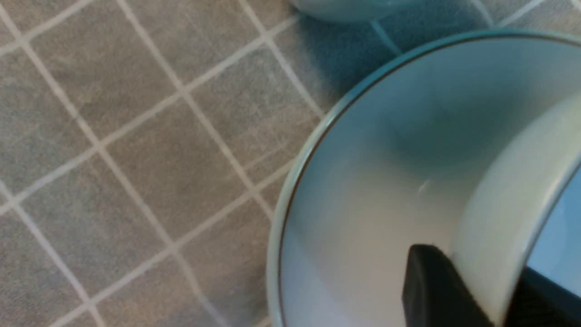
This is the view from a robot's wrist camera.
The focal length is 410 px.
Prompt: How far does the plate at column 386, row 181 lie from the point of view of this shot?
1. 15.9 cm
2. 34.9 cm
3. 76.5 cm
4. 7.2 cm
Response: 1. 15.9 cm

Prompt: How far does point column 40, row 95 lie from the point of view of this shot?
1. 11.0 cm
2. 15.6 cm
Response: 2. 15.6 cm

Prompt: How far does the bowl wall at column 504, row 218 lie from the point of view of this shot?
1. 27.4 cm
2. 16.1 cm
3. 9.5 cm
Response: 3. 9.5 cm

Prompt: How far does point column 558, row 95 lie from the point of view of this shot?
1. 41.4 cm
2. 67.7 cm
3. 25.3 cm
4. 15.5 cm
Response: 4. 15.5 cm

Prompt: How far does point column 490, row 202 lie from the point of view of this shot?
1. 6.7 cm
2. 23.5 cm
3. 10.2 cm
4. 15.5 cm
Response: 3. 10.2 cm

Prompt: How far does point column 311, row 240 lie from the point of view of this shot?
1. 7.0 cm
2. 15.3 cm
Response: 2. 15.3 cm

